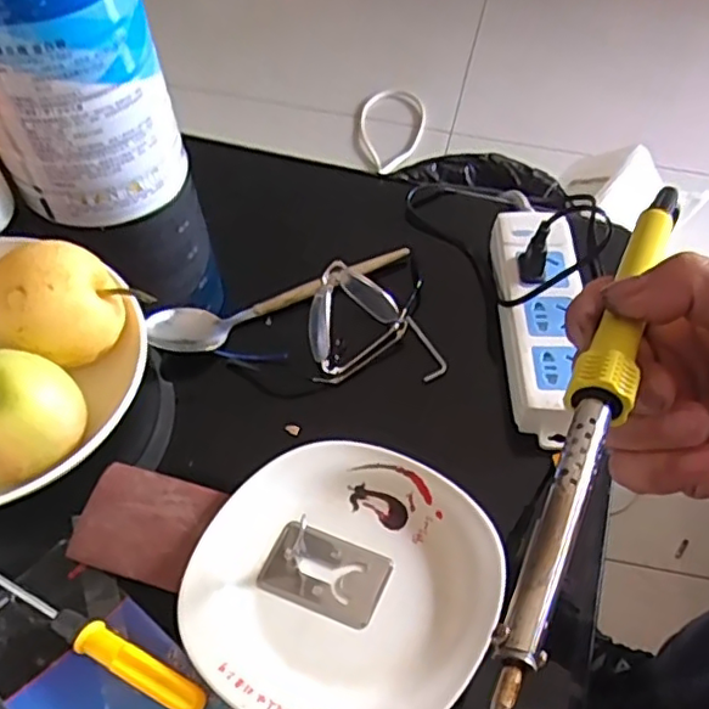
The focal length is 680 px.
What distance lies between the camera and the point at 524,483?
558mm

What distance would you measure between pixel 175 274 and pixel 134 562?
1.018 ft

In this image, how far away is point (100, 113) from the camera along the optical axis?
0.481m

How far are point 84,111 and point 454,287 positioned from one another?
10.68 inches

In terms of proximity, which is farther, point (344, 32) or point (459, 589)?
point (344, 32)

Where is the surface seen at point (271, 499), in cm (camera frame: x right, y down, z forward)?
(-4.7, 8.6, 39.5)

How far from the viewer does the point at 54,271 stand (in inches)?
16.27

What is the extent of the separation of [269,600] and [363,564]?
0.179ft

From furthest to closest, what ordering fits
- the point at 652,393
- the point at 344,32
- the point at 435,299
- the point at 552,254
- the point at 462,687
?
1. the point at 344,32
2. the point at 435,299
3. the point at 552,254
4. the point at 462,687
5. the point at 652,393

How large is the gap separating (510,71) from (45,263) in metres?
1.725

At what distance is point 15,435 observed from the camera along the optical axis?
1.230ft

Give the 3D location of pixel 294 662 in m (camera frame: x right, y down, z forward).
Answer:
(-0.031, 0.161, 0.340)

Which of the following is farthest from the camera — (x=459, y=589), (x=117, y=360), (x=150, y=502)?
(x=117, y=360)

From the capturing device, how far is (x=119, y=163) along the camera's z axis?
1.683 ft

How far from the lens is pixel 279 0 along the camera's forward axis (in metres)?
1.457

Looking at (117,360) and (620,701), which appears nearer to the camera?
(117,360)

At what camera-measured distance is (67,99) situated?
0.467m

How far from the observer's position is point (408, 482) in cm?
39.4

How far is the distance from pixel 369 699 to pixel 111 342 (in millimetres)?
261

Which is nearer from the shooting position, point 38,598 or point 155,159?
point 38,598

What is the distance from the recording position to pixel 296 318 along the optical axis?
1.620ft

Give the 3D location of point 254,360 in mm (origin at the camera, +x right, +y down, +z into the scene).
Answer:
(-65, 7, 467)

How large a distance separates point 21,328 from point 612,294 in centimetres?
32.3
